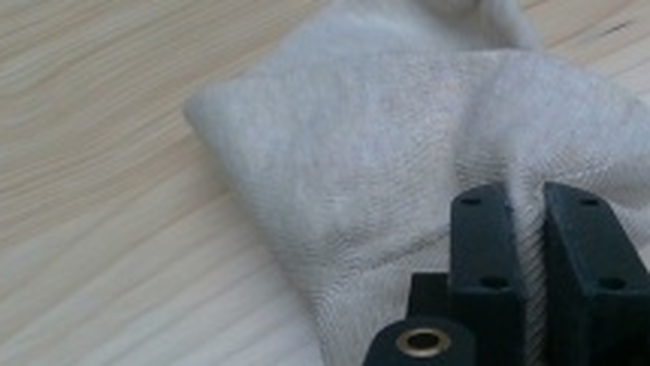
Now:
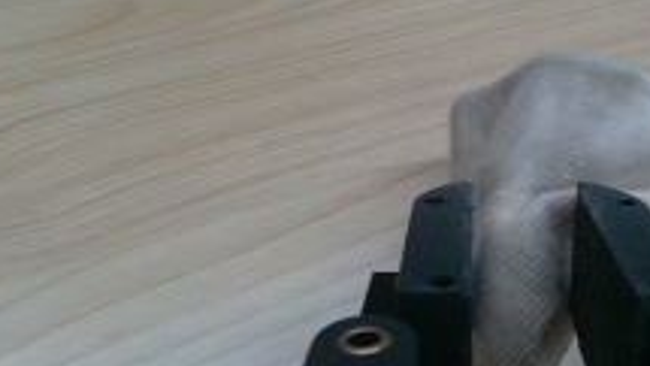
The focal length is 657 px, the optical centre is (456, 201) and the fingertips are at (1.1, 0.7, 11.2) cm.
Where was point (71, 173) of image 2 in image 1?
[121, 104]
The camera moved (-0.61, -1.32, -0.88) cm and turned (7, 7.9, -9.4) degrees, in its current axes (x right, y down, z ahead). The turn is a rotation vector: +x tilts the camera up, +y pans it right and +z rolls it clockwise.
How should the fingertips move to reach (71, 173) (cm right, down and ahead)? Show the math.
In image 1: (121, 104)
Lens distortion: small
Corrected for the turn = (121, 104) rotated by (-7, -7.9, 9.4) degrees = (20, 116)
Disparity in y = 116 - 173 = -57 px
Pixels from centre = 116 - 201 = -85 px
Depth = (focal length * move down - pixels from centre * move ahead) / disparity = (657 * (-1.32) - (-85) * (-0.88)) / (-57) = (-867.24 - 74.8) / (-57) = -942.04 / (-57) = 16.5 cm
Right of the camera = (x - centre x) * depth / focal length = (71 - 456) * 16.5 / 657 = -9.7 cm
Down from the camera = (y - centre y) * depth / focal length = (173 - 201) * 16.5 / 657 = -0.7 cm
From the fingertips = (right, down, depth) - fingertips = (-9.7, -0.7, 16.5) - (1.1, 0.7, 11.2) = (-10.8, -1.4, 5.3) cm
Between the fingers? no
